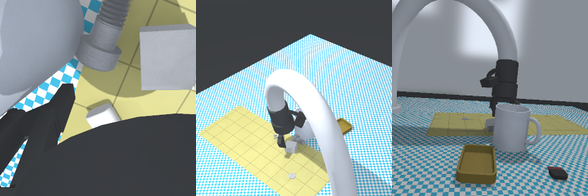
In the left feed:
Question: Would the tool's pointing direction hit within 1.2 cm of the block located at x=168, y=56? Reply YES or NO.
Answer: NO

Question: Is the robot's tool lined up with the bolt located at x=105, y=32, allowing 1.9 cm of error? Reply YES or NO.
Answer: NO

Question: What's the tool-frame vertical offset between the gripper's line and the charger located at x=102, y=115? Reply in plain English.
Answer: Moving 3.9 cm down aligns it.

